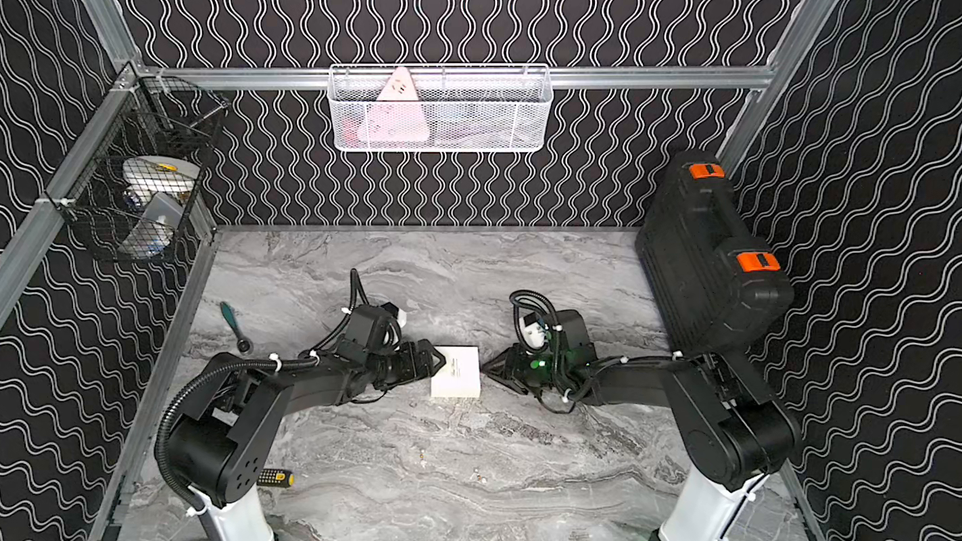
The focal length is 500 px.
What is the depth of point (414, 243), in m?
1.210
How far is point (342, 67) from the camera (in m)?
0.961
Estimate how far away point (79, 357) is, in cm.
80.9
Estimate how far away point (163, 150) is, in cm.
93.2
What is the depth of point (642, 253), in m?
1.127
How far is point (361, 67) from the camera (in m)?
0.966
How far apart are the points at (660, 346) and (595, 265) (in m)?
0.237
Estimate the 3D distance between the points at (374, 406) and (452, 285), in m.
0.332
